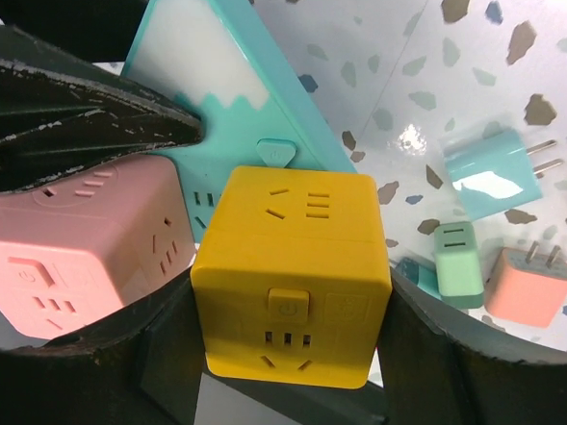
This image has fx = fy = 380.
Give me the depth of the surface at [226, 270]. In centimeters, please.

about 10.8 centimeters

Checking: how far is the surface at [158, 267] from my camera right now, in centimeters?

about 15.8 centimeters

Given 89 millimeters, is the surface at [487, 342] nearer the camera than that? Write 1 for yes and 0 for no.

1

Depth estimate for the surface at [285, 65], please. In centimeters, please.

about 14.8 centimeters

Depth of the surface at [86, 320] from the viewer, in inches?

about 5.6 inches

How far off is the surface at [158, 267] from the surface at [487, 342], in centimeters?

about 12.7 centimeters

